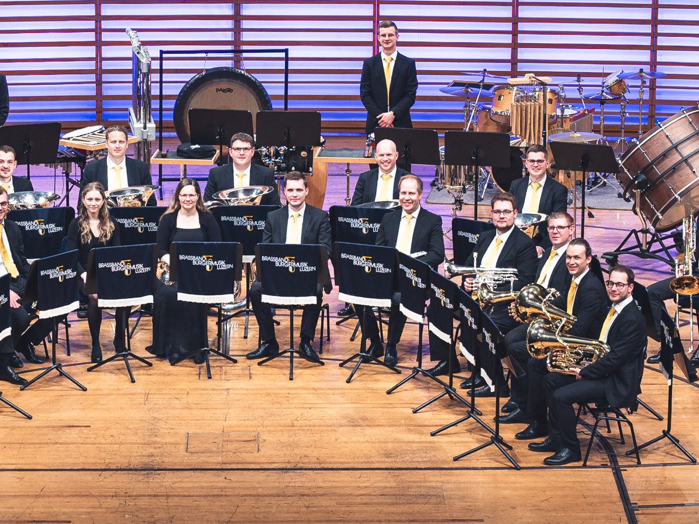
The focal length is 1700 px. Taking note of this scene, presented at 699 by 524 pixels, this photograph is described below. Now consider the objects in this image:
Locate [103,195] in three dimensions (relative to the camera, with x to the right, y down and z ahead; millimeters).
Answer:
(-1806, -490, 12413)

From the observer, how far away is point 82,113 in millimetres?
18687

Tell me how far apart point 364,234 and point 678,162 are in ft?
8.50

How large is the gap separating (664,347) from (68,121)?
30.5 ft

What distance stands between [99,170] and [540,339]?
4308 millimetres

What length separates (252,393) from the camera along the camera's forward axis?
11.8m

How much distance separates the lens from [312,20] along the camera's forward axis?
18.7m

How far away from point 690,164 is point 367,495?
179 inches

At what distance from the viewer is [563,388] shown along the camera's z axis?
1057 centimetres

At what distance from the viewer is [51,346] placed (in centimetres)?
1239

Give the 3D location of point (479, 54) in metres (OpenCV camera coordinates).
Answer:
(1.43, -2.30, 18.84)

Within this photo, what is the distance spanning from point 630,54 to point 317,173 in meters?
5.30

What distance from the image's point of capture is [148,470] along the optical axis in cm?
1037

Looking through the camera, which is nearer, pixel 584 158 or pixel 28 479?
pixel 28 479

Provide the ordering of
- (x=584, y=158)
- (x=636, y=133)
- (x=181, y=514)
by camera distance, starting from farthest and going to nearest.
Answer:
1. (x=636, y=133)
2. (x=584, y=158)
3. (x=181, y=514)

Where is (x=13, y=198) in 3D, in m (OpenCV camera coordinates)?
(-2.52, -0.47, 12.61)

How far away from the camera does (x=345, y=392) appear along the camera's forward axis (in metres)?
11.8

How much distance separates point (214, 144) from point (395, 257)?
131 inches

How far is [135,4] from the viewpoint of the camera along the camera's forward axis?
60.9ft

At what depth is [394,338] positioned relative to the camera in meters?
12.3

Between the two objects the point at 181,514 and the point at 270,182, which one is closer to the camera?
the point at 181,514

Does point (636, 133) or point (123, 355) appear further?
point (636, 133)

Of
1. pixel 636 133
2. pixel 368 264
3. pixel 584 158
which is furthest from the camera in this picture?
pixel 636 133
